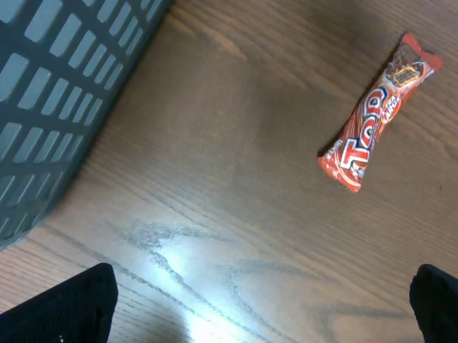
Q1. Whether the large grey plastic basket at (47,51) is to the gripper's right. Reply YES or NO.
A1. NO

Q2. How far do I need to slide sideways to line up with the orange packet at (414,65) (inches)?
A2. Right 6.4 in

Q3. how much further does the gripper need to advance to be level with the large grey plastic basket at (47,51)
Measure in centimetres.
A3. 11.8 cm

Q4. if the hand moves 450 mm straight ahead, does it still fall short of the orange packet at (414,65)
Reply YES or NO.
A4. NO

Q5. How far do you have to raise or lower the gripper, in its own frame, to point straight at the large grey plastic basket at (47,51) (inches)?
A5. Up 2.2 in

